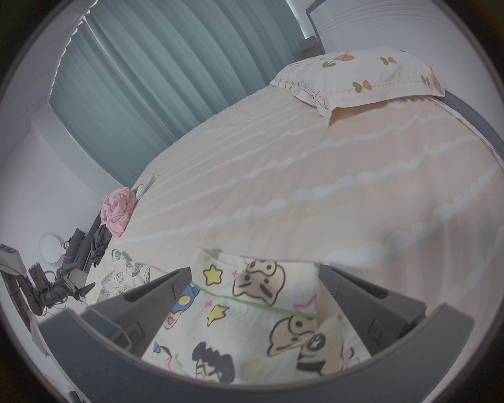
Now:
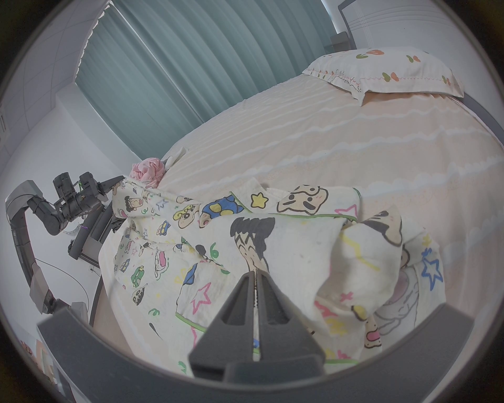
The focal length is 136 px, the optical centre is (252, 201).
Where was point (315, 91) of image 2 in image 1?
[279, 107]
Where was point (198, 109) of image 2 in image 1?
[169, 126]
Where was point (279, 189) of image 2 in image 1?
[232, 254]
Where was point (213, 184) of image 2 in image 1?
[173, 232]
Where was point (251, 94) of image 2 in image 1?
[221, 109]
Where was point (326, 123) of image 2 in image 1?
[287, 155]
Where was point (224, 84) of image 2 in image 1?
[193, 100]
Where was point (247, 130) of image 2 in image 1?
[209, 160]
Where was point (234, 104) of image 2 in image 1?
[204, 120]
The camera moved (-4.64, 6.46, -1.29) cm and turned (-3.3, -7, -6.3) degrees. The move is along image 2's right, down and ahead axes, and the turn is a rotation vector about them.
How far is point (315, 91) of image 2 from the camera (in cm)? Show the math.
In image 1: (279, 107)
Lens distortion: too large to triangulate
Depth by eye ≈ 34.6 cm
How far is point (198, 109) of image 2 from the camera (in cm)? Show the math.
In image 1: (169, 126)
Lens distortion: too large to triangulate
Depth by eye ≈ 130.7 cm
